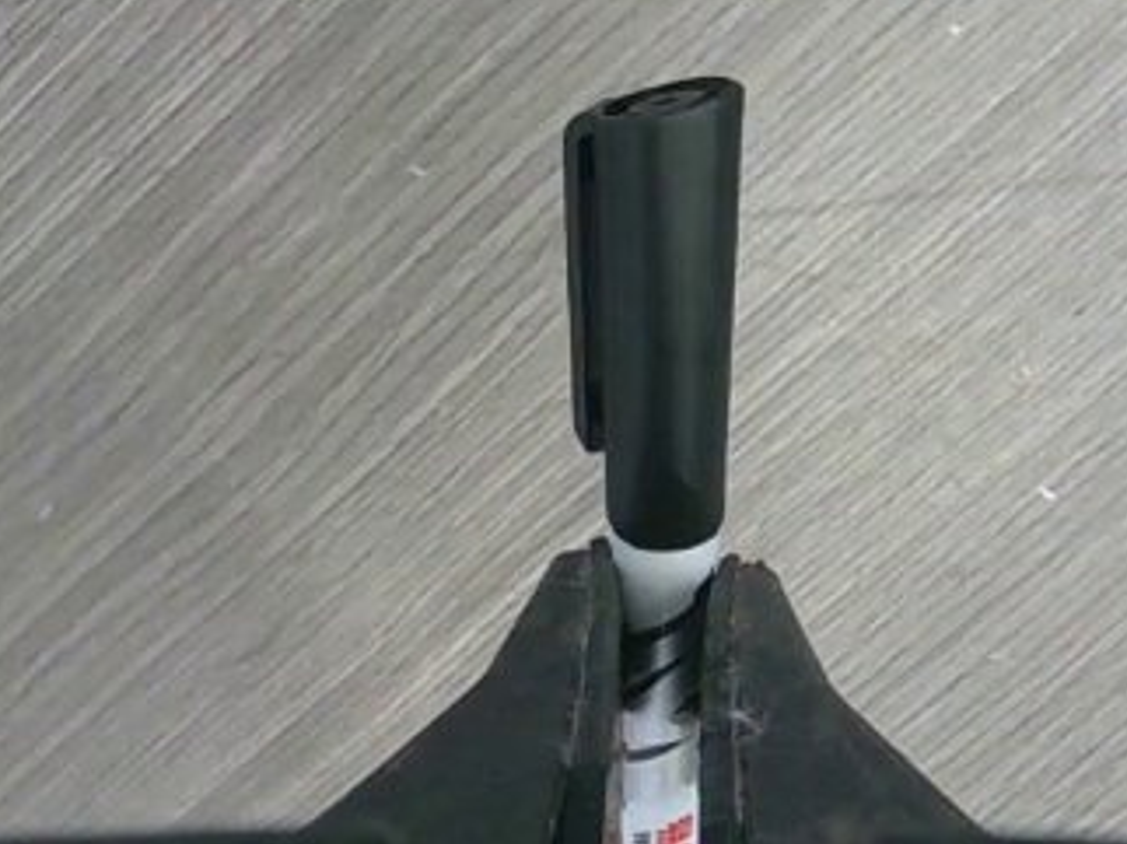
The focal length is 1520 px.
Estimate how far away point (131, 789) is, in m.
0.29
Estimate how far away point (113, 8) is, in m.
0.26
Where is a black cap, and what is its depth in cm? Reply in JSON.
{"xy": [659, 292], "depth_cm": 12.1}
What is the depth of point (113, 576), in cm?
27.8
